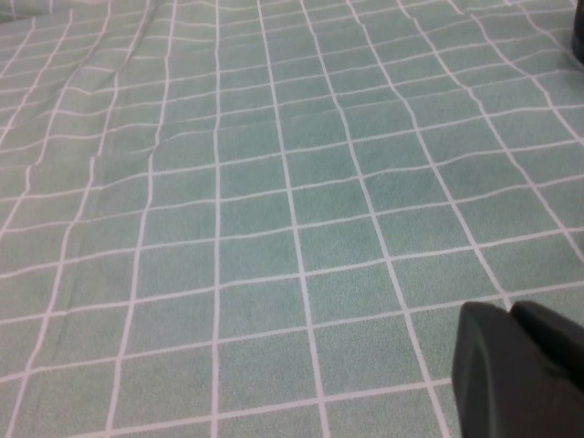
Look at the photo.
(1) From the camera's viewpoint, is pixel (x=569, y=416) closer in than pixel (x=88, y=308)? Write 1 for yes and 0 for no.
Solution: 1
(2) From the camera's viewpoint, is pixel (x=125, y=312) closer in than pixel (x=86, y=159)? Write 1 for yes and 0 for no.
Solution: 1
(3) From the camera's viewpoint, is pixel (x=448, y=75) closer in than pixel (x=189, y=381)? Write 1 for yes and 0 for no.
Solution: 0
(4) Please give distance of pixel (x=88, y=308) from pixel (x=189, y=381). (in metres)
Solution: approx. 0.082 m
